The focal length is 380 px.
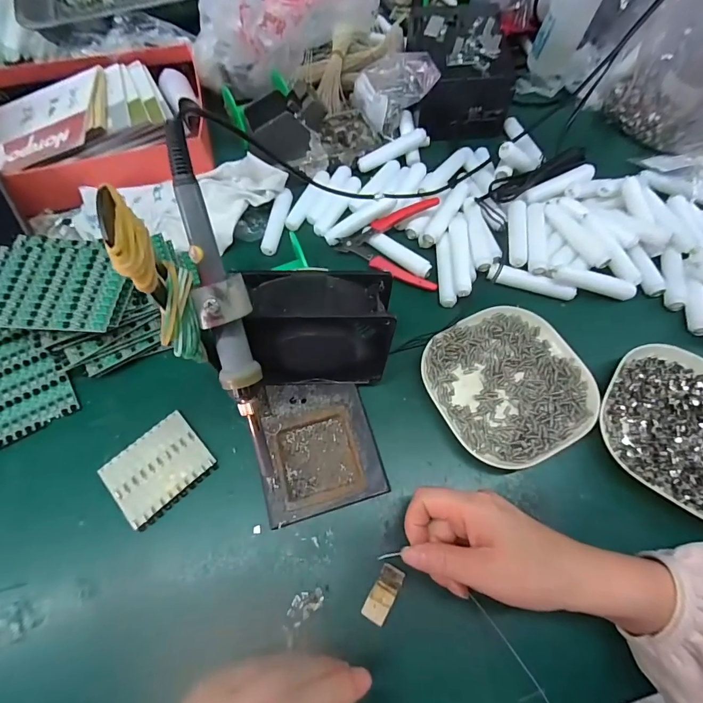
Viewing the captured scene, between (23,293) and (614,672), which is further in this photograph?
(23,293)

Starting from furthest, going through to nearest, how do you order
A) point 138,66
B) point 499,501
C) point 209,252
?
point 138,66 → point 499,501 → point 209,252

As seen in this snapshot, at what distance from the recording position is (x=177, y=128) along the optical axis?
193mm

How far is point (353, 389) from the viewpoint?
35.9 cm

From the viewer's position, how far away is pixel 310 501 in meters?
0.315

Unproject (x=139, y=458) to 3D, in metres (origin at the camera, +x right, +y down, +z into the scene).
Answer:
(-0.186, 0.094, 0.336)

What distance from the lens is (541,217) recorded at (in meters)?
0.422

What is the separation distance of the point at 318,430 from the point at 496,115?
17.93 inches

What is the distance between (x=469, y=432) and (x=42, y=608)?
1.213 ft

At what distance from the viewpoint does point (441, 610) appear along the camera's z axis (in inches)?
11.20

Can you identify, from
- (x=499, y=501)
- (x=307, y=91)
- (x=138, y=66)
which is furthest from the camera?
(x=138, y=66)

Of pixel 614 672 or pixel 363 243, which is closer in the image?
pixel 614 672

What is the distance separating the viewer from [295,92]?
1.434 feet

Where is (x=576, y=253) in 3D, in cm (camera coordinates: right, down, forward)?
(24.5, -10.7, 41.7)

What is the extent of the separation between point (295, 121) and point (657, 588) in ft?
1.709

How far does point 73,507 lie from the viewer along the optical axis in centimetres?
32.7

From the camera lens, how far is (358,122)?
0.512 meters

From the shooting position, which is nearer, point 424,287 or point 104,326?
point 104,326

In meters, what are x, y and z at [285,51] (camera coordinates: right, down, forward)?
(-0.082, -0.375, 0.480)

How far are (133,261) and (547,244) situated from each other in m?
0.397

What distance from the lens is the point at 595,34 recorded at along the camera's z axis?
0.557 meters

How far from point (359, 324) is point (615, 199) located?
1.209 feet

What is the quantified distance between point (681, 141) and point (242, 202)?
54.7cm
